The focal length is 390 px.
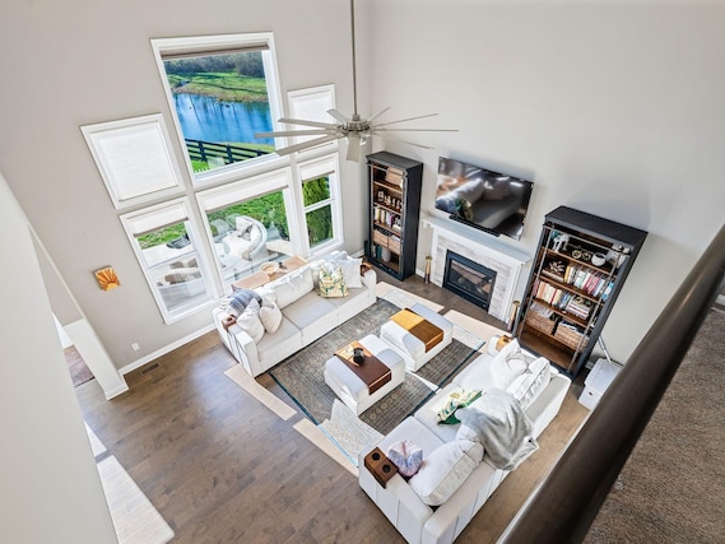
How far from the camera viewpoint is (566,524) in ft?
1.11

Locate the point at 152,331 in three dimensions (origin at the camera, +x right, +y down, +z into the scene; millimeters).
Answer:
(-3002, 856, 5507)

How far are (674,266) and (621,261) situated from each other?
1.72 ft

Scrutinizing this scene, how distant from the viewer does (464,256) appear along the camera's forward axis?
617cm

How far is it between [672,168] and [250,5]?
16.4ft

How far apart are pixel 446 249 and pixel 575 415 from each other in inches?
116

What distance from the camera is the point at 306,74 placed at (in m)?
5.49

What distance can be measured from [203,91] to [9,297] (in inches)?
152

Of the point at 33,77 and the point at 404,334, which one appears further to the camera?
the point at 404,334

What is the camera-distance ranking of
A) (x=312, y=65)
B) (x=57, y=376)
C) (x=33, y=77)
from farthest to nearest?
(x=312, y=65), (x=33, y=77), (x=57, y=376)

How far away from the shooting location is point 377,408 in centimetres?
495

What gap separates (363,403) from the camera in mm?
4805

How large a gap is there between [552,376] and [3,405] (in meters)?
4.75

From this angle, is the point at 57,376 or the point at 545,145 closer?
the point at 57,376

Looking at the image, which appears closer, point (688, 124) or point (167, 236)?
point (688, 124)

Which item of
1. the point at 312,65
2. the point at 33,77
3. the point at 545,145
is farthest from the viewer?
the point at 312,65

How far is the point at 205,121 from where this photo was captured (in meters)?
5.10

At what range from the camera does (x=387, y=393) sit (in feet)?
16.8

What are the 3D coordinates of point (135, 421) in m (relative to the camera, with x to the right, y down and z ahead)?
(-2.87, 1.89, 4.89)

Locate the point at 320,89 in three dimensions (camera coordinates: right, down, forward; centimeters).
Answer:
(-62, -270, 573)

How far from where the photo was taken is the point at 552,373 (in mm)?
4518

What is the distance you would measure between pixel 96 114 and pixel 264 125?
2061mm

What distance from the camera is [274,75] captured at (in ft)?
17.1
